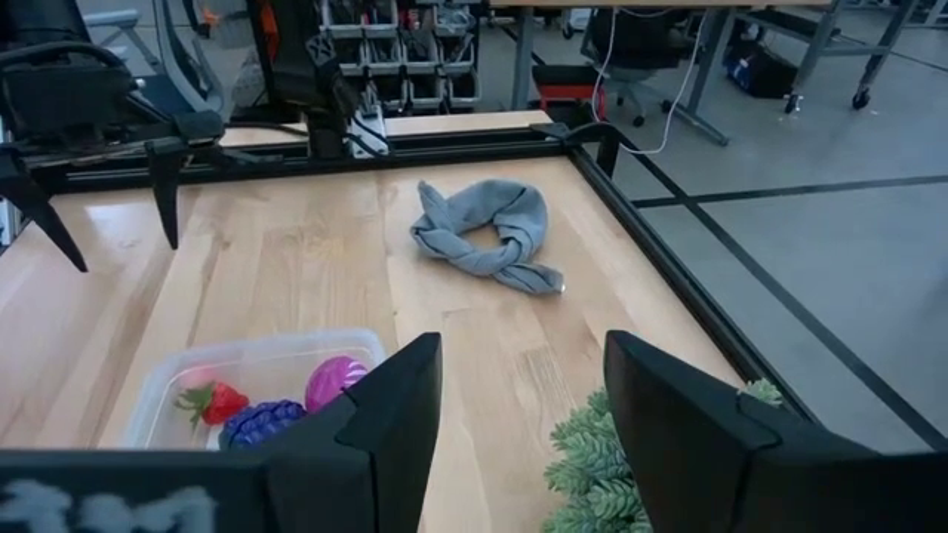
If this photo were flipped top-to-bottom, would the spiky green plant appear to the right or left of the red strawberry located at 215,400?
Right.

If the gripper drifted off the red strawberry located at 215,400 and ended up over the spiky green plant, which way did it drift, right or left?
Right.

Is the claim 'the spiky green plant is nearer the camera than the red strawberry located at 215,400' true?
Yes.

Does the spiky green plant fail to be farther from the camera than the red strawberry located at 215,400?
Yes.

